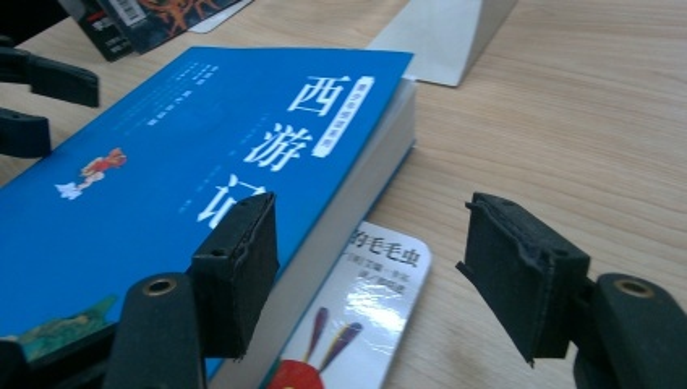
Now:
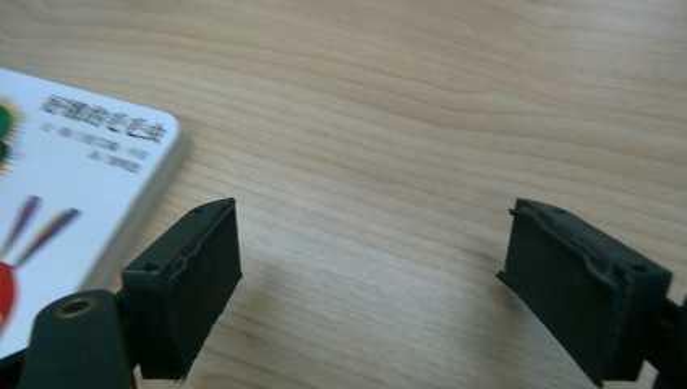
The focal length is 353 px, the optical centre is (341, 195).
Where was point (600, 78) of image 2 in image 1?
out of view
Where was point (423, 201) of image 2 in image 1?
hidden
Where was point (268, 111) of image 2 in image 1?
hidden
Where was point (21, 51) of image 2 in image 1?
hidden
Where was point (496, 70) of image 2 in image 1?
out of view
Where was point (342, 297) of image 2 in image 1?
out of view
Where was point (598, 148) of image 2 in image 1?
out of view
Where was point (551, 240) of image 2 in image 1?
on the gripper
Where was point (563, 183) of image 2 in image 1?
out of view
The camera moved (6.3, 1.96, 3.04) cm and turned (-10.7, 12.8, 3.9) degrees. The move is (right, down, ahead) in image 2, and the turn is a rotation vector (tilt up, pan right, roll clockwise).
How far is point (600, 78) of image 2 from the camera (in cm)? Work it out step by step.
Match in image 1: out of view, so can't triangulate
Estimated depth: about 14.0 cm
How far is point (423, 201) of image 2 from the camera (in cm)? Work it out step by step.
Match in image 1: hidden, so can't triangulate
Estimated depth: about 12.0 cm
